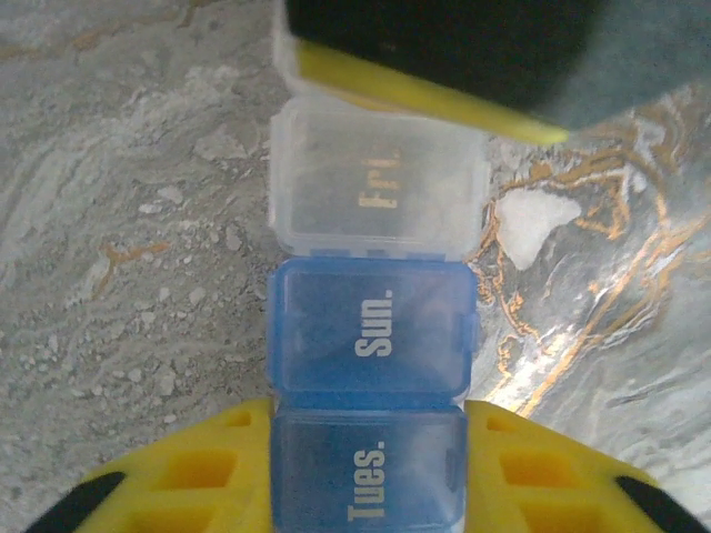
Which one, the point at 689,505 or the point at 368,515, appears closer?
the point at 368,515

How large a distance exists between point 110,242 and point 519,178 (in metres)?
0.098

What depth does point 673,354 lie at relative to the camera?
11.5 centimetres

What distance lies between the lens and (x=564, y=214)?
108mm

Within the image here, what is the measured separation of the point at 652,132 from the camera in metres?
0.107

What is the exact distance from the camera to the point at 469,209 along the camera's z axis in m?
0.085

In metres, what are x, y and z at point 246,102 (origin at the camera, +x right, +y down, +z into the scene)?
(-0.026, -0.037, 0.098)

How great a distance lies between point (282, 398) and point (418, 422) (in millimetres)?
26

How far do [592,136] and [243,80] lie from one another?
8.4 centimetres

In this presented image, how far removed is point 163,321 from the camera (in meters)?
0.103

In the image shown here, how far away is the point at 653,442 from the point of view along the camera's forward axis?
0.118 m

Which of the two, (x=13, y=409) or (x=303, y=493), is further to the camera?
(x=13, y=409)

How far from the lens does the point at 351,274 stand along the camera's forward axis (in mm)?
81

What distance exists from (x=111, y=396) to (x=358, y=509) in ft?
0.214

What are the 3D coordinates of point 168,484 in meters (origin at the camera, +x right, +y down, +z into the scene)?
(-0.028, 0.031, 0.062)

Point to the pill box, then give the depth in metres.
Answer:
[372,334], 0.082 metres

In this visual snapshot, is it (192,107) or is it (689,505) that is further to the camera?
(689,505)

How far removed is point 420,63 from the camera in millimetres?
38
